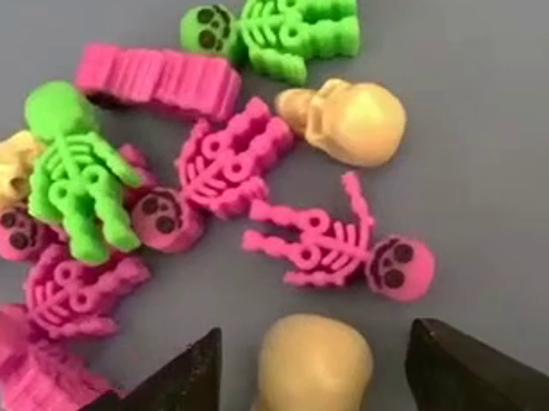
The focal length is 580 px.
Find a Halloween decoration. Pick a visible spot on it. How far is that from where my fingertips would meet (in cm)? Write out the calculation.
Where the fingertips would meet: at (307, 346), depth ≈ 11.0 cm
Halloween decoration: at (195, 186), depth ≈ 10.7 cm
Ahead = object depth - fingertip depth = 10.7 - 11.0 = -0.3 cm
Right of the fingertips ≈ -2.1 cm
Down from the fingertips ≈ -3.0 cm
Straight-line distance = √(ahead² + right² + down²) = √((-0.3)² + (-2.1)² + (-3.0)²) = 3.7 cm
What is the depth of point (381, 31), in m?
0.11
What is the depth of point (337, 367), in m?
0.09
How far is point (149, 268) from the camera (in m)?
0.12
